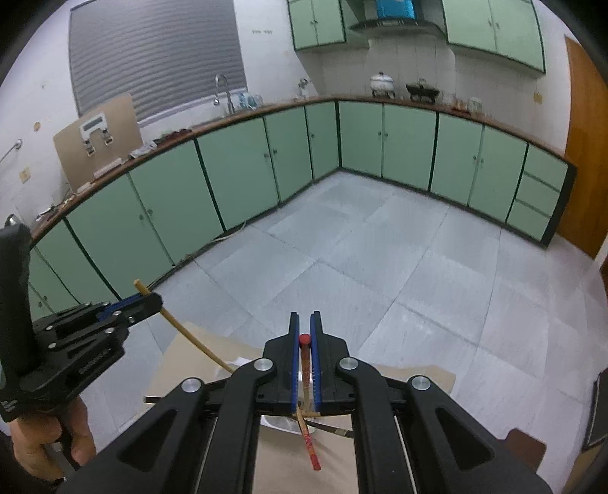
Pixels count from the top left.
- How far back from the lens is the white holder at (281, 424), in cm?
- approx. 29.0 cm
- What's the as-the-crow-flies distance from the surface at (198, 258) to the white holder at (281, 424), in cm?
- approx. 139.1 cm
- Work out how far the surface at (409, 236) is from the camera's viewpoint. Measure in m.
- approx. 1.409 m
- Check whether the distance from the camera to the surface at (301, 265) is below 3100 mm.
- yes
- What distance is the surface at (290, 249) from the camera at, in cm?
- approx. 144.3 cm
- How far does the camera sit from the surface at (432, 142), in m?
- approx. 1.444 m
